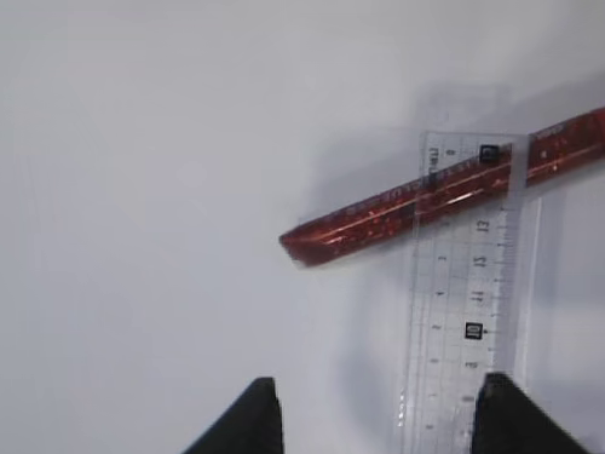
The remaining forward travel before the fingers are even with the ruler near [472, 259] is 0.06m.
Relative to the end effector, the ruler near [472, 259] falls on the right.
